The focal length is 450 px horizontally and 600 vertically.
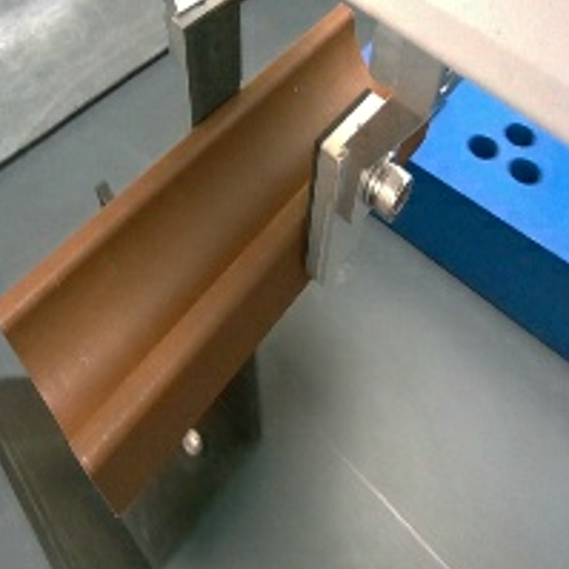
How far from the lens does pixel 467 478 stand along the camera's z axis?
0.243m

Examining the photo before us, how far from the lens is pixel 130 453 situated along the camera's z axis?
0.340ft

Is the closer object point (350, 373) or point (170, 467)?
point (170, 467)

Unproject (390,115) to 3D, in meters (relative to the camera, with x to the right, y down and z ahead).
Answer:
(0.025, -0.030, 0.108)

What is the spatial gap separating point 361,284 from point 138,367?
8.43 inches

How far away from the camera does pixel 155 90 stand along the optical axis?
1.351ft

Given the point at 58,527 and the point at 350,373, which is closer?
the point at 58,527

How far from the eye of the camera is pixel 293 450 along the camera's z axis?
0.249m

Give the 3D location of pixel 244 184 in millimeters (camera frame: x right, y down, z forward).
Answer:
(-12, -23, 134)

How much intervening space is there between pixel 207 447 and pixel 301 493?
54 millimetres

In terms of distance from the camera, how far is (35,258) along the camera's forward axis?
1.029 feet

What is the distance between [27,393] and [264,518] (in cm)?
14.5

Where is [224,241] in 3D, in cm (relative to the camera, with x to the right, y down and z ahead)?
(-1.7, -0.9, 12.6)

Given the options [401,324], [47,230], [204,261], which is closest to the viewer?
[204,261]

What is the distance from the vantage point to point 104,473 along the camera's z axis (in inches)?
3.88

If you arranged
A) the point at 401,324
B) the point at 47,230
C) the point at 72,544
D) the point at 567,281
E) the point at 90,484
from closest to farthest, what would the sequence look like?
1. the point at 72,544
2. the point at 90,484
3. the point at 567,281
4. the point at 401,324
5. the point at 47,230

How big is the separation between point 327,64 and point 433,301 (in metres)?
0.170

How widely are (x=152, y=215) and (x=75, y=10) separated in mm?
363

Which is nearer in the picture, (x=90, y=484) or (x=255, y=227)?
(x=255, y=227)

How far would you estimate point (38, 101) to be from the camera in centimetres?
37.2

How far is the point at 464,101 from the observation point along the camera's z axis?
31.4 centimetres

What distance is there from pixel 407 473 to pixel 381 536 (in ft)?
0.097

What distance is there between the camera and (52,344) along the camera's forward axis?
100 millimetres
